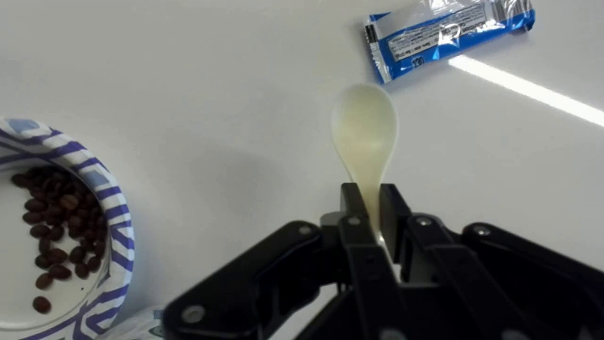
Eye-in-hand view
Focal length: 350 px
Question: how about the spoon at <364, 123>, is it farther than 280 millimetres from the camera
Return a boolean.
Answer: false

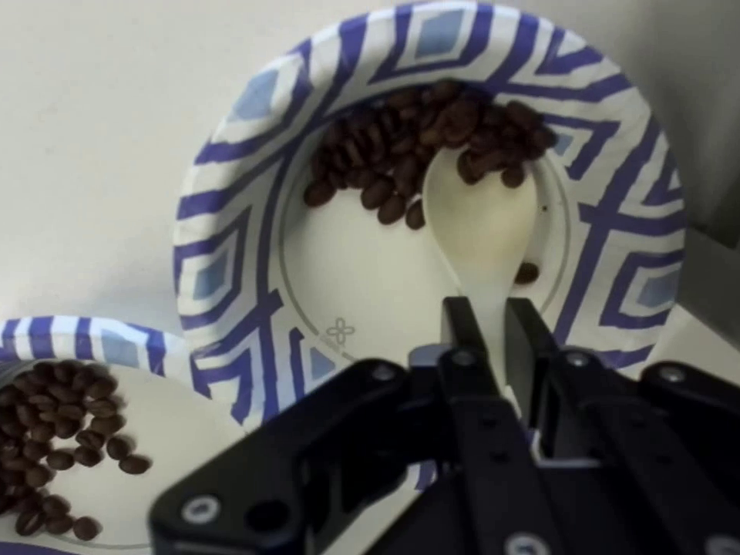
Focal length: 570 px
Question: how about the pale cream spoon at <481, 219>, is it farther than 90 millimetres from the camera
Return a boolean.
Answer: true

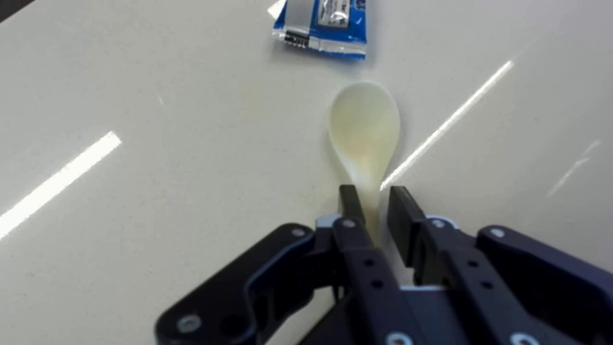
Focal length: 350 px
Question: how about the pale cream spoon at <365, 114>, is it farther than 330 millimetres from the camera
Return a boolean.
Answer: false

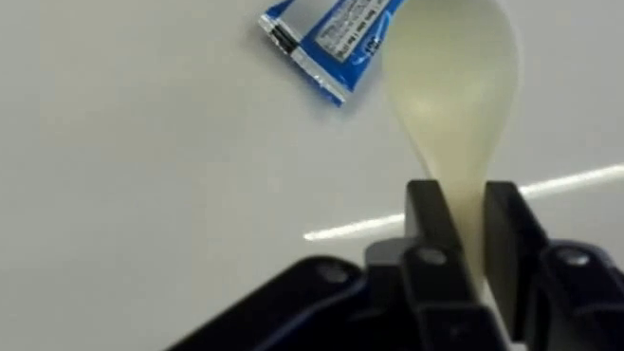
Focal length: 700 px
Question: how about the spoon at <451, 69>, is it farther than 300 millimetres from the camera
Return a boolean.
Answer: false

